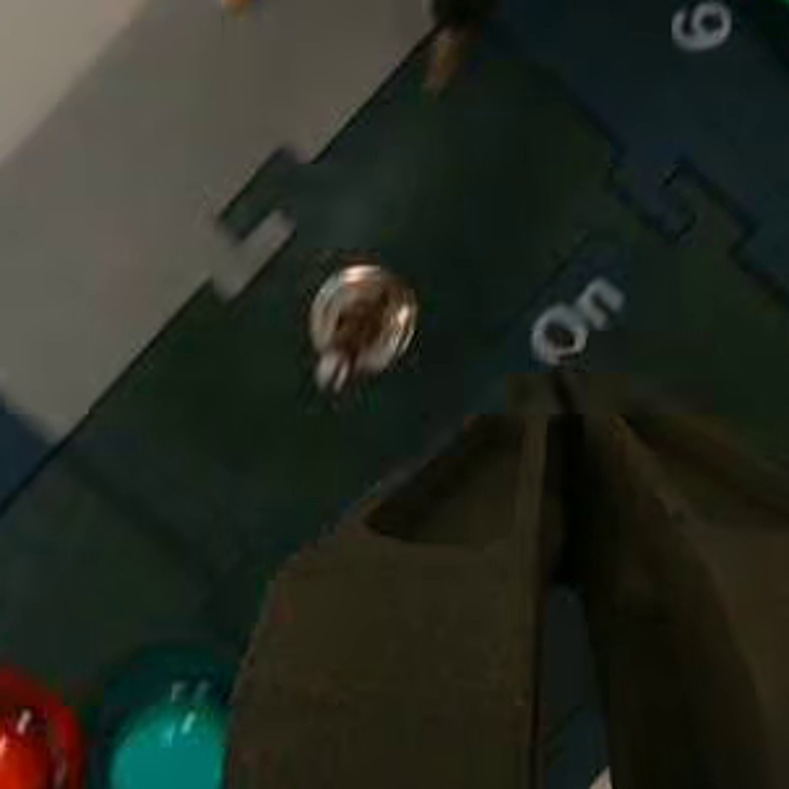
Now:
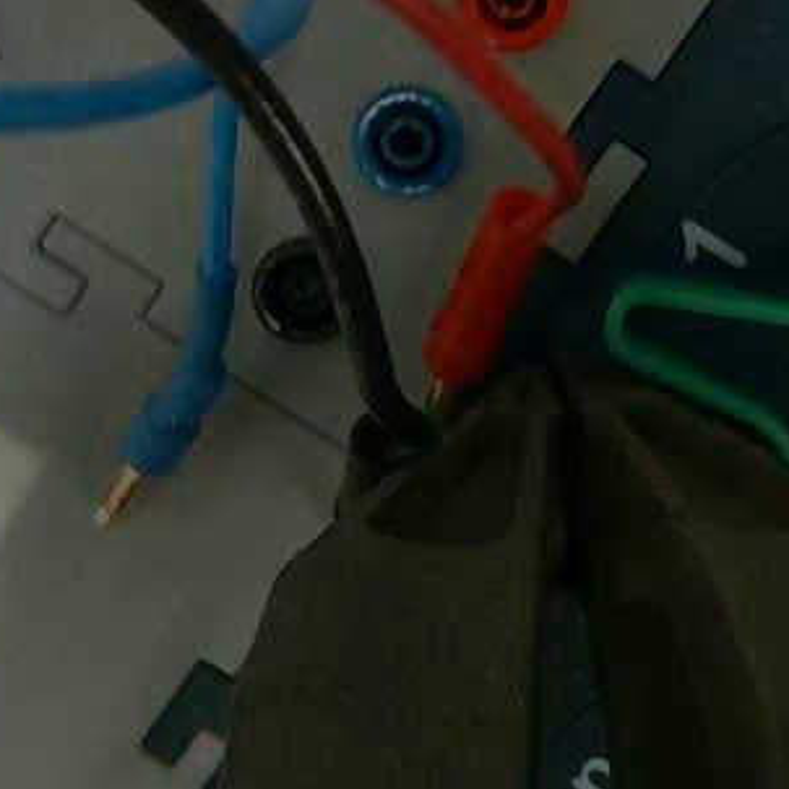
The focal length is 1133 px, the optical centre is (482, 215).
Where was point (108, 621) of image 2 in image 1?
[211, 103]
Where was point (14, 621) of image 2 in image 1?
[131, 93]
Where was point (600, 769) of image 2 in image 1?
[599, 293]
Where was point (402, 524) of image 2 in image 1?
on the gripper
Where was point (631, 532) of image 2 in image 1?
on the gripper
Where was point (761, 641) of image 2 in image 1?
on the gripper
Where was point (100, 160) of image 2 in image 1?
out of view
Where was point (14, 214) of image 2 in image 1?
out of view
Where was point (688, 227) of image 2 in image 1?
out of view
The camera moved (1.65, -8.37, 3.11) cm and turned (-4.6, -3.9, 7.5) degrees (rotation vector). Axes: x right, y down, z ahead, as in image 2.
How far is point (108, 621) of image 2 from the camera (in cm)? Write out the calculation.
In image 1: (211, 103)
Lens distortion: small
Corrected for the turn = (211, 103) rotated by (4.6, 3.9, -7.5) degrees = (271, 44)
Shift in y = 44 - 621 = -577 px
Pixels from centre = 44 - 215 = -171 px
Depth = (focal length * move down - pixels from centre * move ahead) / shift = (1133 * (-8.37) - (-171) * 3.11) / (-577) = (-9483.21 - (-531.81)) / (-577) = -8951.4 / (-577) = 15.5 cm
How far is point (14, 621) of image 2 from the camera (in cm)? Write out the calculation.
In image 1: (131, 93)
Lens distortion: small
Corrected for the turn = (131, 93) rotated by (4.6, 3.9, -7.5) degrees = (192, 45)
Shift in y = 45 - 621 = -576 px
Pixels from centre = 45 - 215 = -170 px
Depth = (focal length * move down - pixels from centre * move ahead) / shift = (1133 * (-8.37) - (-170) * 3.11) / (-576) = (-9483.21 - (-528.7)) / (-576) = -8954.51 / (-576) = 15.5 cm
